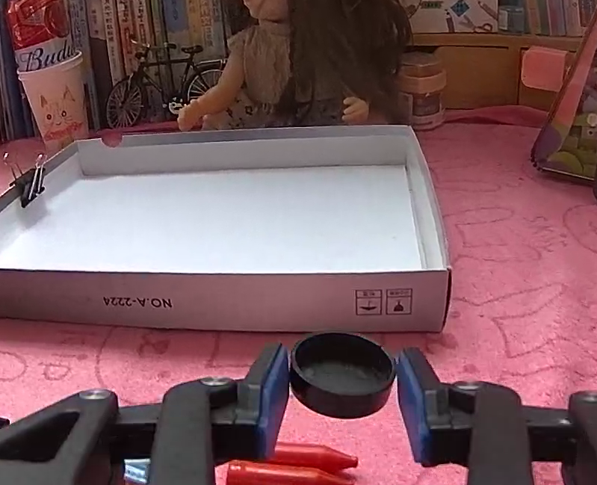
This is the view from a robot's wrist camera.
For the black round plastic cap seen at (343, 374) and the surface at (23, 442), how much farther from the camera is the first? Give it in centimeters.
7.0 cm

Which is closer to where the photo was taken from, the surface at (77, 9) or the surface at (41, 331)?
the surface at (41, 331)

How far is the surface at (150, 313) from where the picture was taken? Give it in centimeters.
27.4 cm

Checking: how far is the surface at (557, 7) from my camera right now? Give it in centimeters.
53.3 cm

